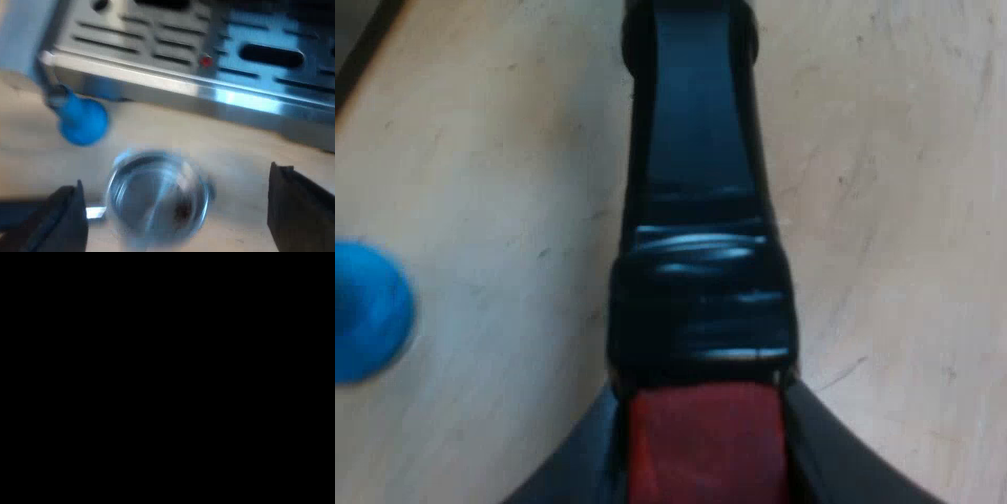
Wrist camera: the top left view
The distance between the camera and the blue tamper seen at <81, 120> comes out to 32.2 cm.
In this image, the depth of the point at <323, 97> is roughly 28.4 cm.
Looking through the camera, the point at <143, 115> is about 36.2 cm away.
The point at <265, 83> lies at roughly 29.5 cm from the camera.
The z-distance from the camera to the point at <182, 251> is 31.0 cm.
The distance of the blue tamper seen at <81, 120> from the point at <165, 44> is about 10.6 cm.
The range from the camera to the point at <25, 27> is 35.3 cm.
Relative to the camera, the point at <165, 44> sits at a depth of 32.1 cm.
